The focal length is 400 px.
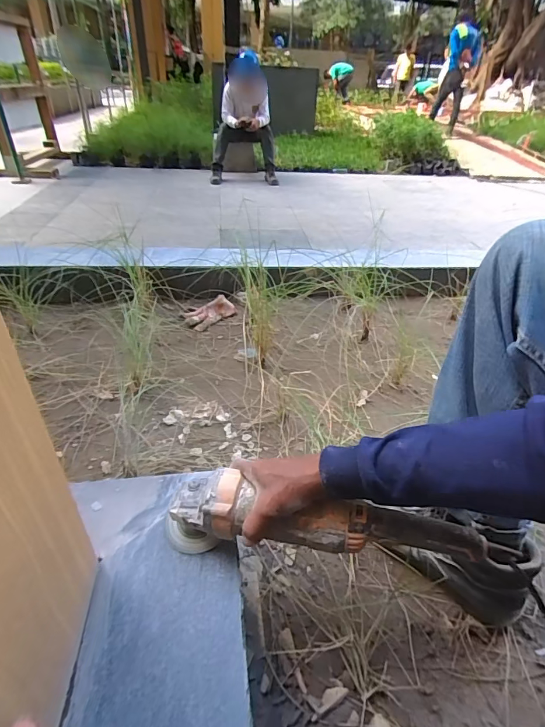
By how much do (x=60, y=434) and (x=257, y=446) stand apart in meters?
0.40

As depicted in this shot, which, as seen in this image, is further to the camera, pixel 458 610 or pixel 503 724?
pixel 458 610

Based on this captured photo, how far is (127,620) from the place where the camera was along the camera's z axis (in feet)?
1.46

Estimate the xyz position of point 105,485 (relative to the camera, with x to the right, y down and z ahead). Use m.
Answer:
(-0.241, 0.177, 0.580)

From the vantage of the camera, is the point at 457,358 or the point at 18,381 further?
the point at 457,358

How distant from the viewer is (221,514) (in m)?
0.46

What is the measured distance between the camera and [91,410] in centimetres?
86.6

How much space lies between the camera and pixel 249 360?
1042mm

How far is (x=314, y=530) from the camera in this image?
1.475ft

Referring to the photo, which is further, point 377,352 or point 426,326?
point 426,326

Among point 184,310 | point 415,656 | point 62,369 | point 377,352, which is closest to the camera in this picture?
point 415,656

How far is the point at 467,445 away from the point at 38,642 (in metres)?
0.40

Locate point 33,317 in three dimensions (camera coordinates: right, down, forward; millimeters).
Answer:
(-656, -126, 1101)

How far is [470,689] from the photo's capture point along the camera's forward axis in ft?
1.68

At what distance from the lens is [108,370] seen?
962mm

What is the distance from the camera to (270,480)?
17.69 inches

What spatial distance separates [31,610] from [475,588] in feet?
1.76

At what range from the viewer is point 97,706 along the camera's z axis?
38.3 centimetres

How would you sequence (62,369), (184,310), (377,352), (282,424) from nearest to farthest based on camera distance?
(282,424), (62,369), (377,352), (184,310)

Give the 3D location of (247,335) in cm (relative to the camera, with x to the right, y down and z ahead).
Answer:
(-6.9, -7.7, 110.8)

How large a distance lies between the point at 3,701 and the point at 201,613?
20.7 cm

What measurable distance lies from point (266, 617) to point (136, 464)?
313 millimetres

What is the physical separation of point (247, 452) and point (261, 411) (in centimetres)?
11.0
